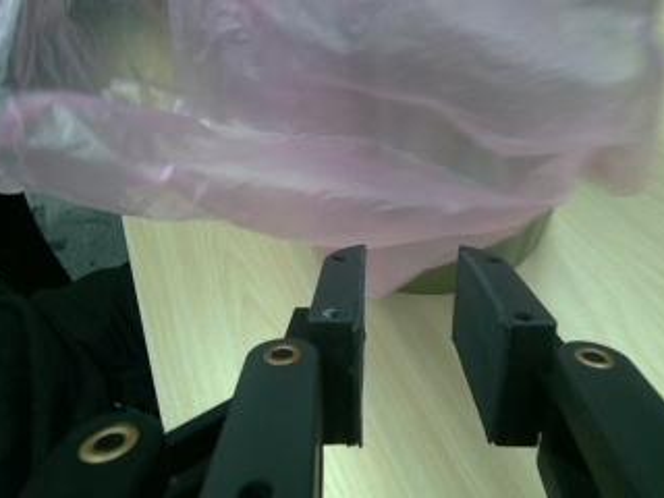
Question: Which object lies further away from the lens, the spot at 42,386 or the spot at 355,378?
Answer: The spot at 42,386

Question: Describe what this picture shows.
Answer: A black two-jawed gripper is open over a light wood-grain table, facing a rounded greenish object draped in translucent pink plastic, with dark fabric at the lower left.

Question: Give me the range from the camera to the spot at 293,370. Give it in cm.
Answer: Approximately 6.7 cm

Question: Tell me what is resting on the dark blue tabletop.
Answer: The tabletop is pale wood, not dark blue; a plastic-draped container rests on it.

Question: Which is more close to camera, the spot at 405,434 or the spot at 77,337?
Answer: The spot at 405,434

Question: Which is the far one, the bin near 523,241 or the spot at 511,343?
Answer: The bin near 523,241

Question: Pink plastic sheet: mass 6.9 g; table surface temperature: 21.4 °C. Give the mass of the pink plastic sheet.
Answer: The pink plastic sheet has a mass of 6.9 g.

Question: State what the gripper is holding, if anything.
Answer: Nothing; its jaws are open and empty.

